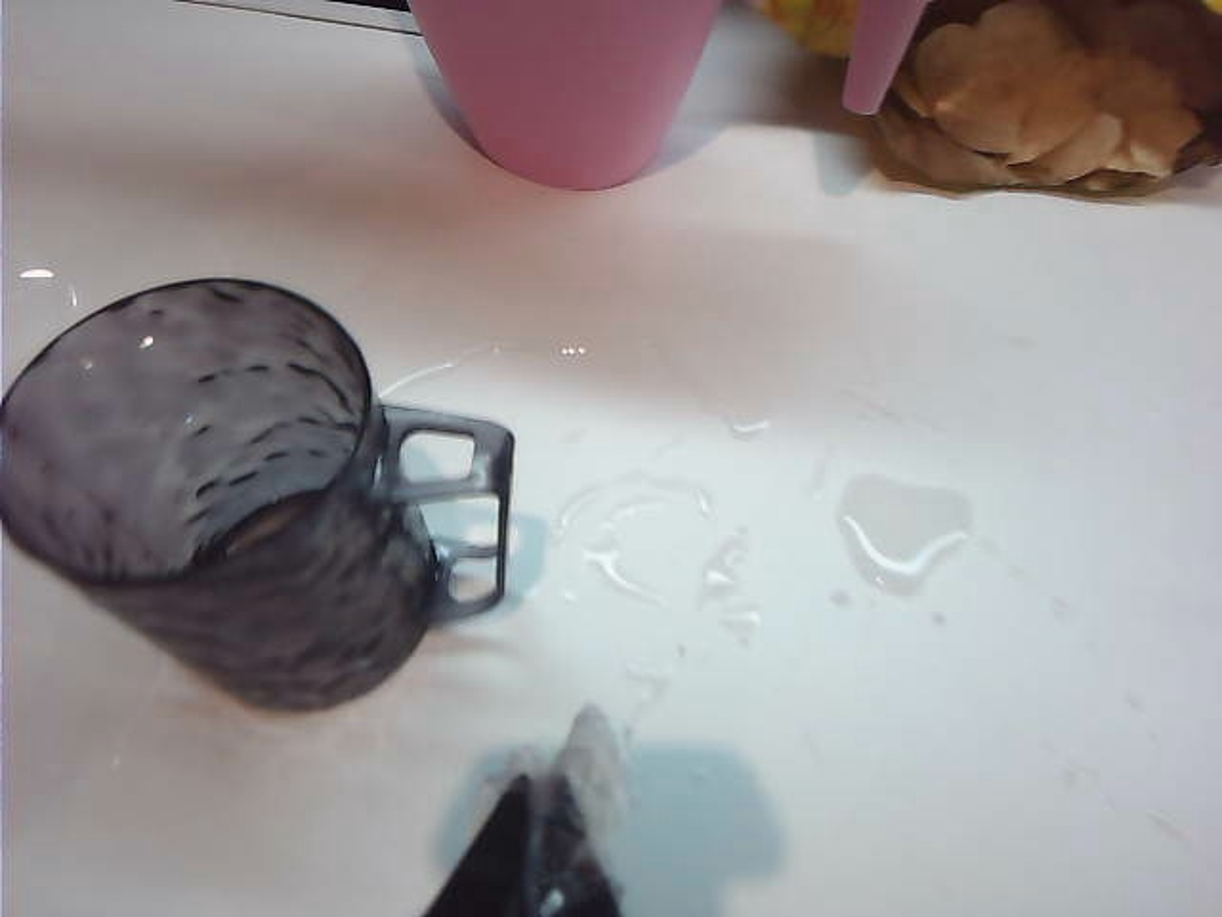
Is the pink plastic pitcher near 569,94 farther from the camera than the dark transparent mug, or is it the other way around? The pink plastic pitcher
